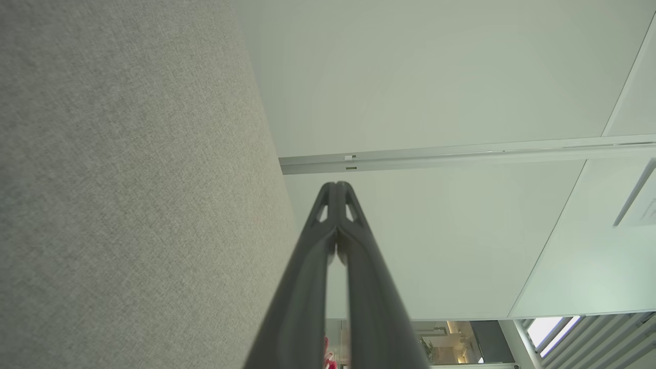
* **larger camera distance the point at column 136, row 204 or the point at column 98, row 246:** the point at column 136, row 204
* **distance camera to the point at column 483, row 310:** 1250 millimeters
* **the point at column 134, row 266 depth estimate:** 157 millimeters
* **farther from viewpoint the point at column 495, row 211 vs the point at column 443, row 129:** the point at column 495, row 211
* **the point at column 551, row 254 observed depth:** 1001 millimeters
* **3D distance between the point at column 443, row 129 and the point at column 483, row 310:** 1076 millimeters
* **the point at column 134, row 266 / the point at column 495, row 211 distance:** 1028 millimeters
